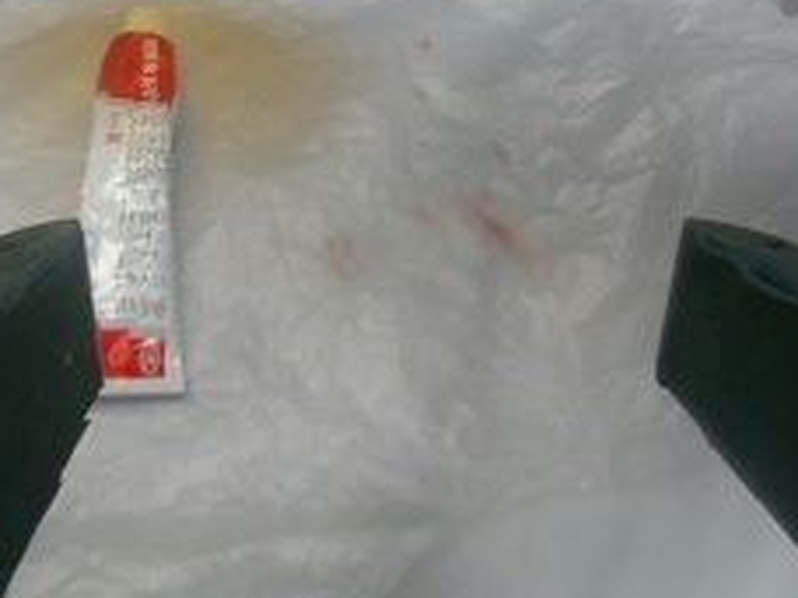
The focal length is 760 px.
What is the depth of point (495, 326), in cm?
19.5
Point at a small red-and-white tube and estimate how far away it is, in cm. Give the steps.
Position in the image: (134, 211)
Edge pixels: (81, 203), (169, 201)
Apparent size = √((169 - 81)² + (203 - 201)²) = 88 px
Actual size ≈ 2.2 cm
Depth = focal length × actual size / apparent size = 760 × 2.2 / 88 = 19.0 cm
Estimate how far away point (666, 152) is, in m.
0.229
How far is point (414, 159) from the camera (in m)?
0.229
